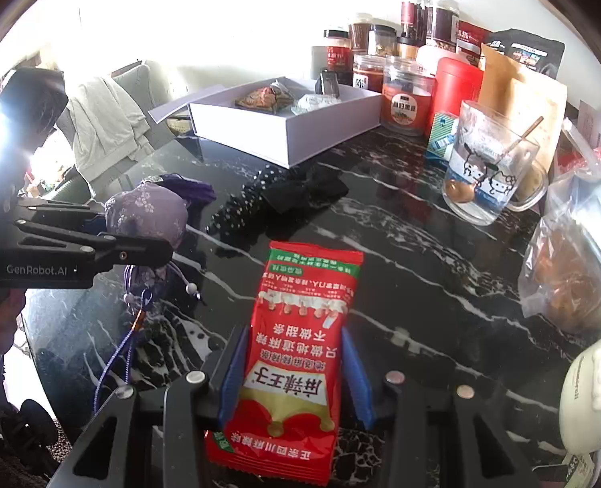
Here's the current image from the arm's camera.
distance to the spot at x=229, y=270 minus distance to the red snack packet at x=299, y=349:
6.6 cm
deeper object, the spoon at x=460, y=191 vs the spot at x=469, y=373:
the spoon at x=460, y=191
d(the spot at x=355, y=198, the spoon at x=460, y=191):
11.1 cm
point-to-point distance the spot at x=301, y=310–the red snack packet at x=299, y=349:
2.1 cm
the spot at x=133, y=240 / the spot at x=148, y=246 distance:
1.1 cm
